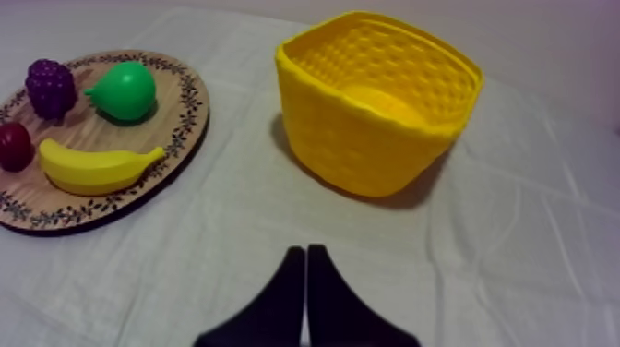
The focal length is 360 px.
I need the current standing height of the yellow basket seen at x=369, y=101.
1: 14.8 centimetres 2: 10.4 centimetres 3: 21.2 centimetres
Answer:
2: 10.4 centimetres
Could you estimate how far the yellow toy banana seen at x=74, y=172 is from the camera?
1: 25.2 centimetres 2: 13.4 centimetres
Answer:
1: 25.2 centimetres
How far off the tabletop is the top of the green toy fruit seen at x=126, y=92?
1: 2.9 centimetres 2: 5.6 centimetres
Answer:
2: 5.6 centimetres
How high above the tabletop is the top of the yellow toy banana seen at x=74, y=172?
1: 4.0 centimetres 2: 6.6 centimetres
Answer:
1: 4.0 centimetres
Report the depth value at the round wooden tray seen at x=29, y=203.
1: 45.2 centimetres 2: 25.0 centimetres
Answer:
2: 25.0 centimetres
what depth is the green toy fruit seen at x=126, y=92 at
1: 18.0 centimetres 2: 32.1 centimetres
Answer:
2: 32.1 centimetres
